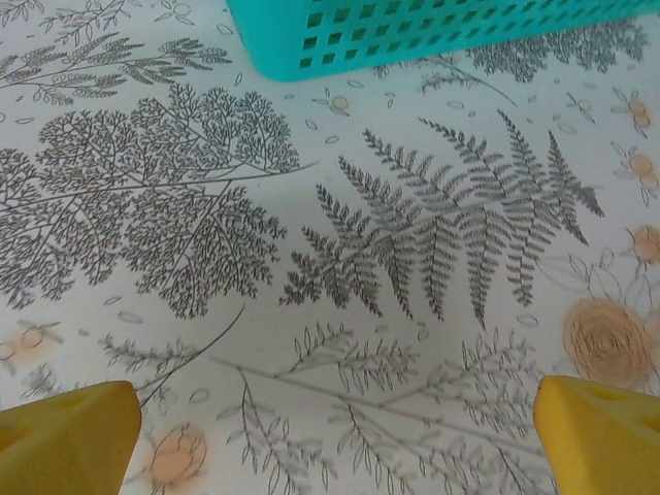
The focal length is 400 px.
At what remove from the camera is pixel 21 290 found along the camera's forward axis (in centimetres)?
14.7

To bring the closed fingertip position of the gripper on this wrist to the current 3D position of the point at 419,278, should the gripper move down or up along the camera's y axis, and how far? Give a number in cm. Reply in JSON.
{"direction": "up", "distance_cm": 2.2}

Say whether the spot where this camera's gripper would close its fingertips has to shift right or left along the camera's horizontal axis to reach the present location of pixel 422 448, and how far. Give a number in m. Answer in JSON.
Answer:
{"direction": "right", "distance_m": 0.031}

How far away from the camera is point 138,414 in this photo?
0.096 meters

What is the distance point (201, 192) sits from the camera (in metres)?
0.169

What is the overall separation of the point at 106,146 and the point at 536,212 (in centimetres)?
19.4

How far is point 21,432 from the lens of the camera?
0.231 ft

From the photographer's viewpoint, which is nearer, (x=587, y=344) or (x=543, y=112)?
(x=587, y=344)

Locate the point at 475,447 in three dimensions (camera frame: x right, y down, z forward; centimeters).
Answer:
(5.3, 7.4, 14.8)

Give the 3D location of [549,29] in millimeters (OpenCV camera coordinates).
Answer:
(118, -119, 217)

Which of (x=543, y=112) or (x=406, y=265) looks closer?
(x=406, y=265)

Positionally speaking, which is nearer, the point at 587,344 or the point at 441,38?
the point at 587,344

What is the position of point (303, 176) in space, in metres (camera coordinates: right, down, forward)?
(-0.013, -0.031, 0.177)

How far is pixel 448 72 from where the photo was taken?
0.683 feet

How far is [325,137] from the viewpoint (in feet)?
0.608

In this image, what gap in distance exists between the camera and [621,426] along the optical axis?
0.222 feet

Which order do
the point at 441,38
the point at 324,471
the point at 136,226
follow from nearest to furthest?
the point at 324,471 < the point at 136,226 < the point at 441,38

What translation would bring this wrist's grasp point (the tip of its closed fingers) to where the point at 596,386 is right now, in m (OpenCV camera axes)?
(0.055, -0.006, -0.009)

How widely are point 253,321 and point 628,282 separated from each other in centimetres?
16.7

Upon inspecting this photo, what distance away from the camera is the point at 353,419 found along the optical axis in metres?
0.146

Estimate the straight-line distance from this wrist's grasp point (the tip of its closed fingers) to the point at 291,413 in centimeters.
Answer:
5.9

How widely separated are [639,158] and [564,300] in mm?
96

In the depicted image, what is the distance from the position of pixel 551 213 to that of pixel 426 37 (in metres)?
0.101

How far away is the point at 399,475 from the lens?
0.465 ft

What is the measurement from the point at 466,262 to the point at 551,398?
90 mm

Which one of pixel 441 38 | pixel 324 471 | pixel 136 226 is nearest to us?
pixel 324 471

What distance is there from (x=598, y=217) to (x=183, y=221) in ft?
0.621
